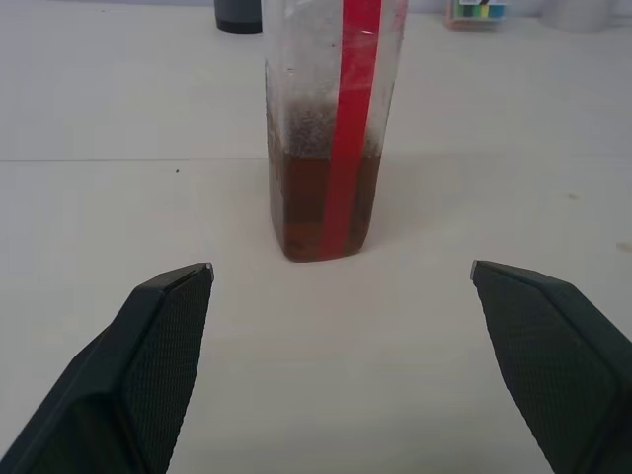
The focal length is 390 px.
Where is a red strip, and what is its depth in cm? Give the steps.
Position in the image: (346, 183)
Edges: (334, 127), (364, 130)
Apparent span = √((364 - 334)² + (130 - 127)²) = 30 px
True span ≈ 1.2 cm
Distance from the camera = focal length × true span / apparent span = 390 × 1.2 / 30 = 15.6 cm
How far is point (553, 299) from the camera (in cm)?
7.2
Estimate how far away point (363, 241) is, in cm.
19.1
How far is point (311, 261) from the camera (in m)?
0.187
